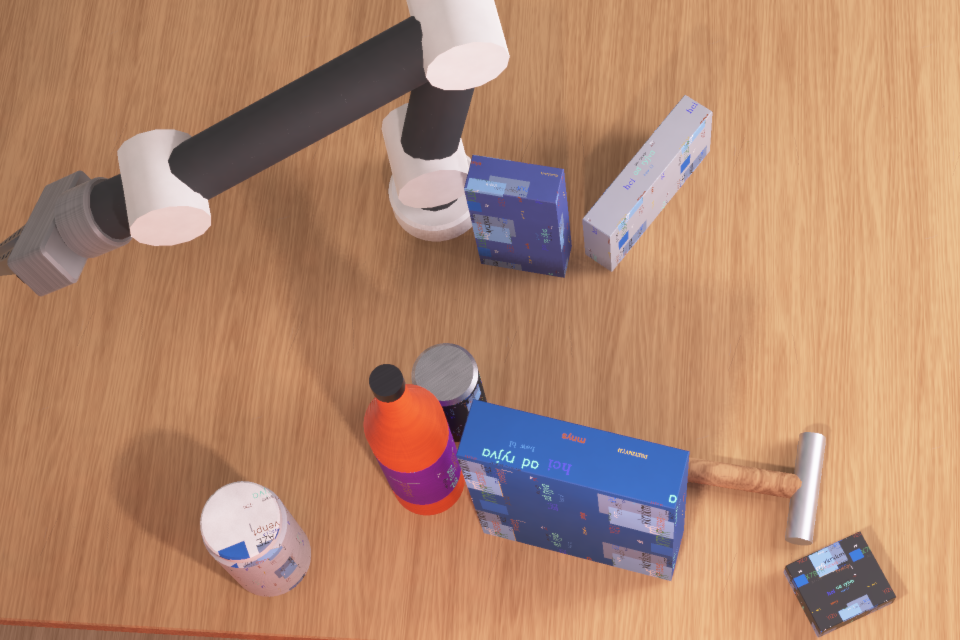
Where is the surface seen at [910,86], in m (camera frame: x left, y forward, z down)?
(-0.474, 1.845, -0.257)

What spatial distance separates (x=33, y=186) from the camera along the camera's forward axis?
1902mm

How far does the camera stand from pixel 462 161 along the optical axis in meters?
1.717

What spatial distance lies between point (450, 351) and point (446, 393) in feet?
0.144

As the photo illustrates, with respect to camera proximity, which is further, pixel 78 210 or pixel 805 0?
pixel 805 0

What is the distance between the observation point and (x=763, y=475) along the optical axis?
65.71 inches

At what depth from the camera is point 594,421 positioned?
1.734 m

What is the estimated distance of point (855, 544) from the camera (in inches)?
64.19

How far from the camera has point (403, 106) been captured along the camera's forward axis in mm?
1726

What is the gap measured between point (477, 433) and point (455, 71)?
334 mm

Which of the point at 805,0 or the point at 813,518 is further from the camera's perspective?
the point at 805,0

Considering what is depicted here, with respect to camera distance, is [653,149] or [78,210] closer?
[78,210]

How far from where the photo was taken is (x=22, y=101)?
6.384ft

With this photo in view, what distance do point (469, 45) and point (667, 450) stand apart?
400 mm

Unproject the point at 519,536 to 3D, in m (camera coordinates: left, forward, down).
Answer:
(-0.039, 1.669, 0.216)

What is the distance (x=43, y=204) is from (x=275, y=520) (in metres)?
0.411

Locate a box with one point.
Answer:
(839,584)

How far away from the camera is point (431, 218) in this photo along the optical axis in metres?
1.800
